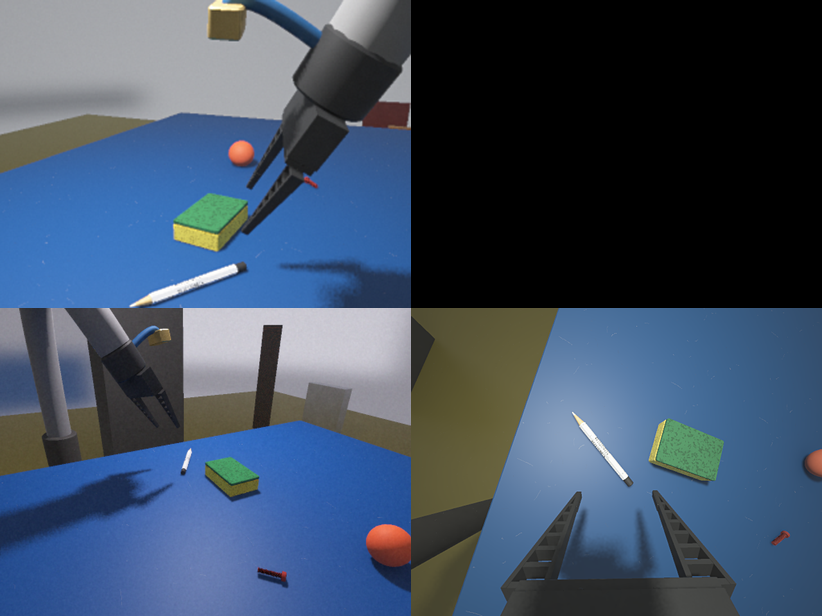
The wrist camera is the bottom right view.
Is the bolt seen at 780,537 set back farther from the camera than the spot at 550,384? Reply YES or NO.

YES.

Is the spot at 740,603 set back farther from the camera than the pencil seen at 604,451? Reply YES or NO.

YES.

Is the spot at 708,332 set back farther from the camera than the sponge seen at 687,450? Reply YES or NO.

YES.

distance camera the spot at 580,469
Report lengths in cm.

25.9 cm.

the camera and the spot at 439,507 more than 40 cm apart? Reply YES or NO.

YES.

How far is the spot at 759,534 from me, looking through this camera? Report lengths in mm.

322 mm.

